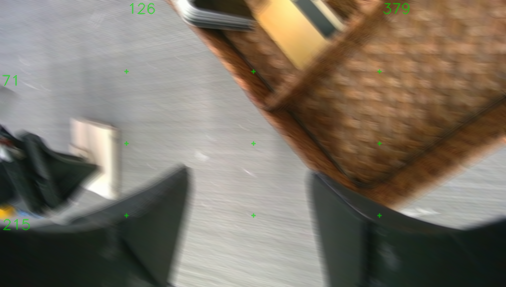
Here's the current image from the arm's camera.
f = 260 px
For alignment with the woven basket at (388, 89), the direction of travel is right.
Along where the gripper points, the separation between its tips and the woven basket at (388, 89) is 3.9 inches.
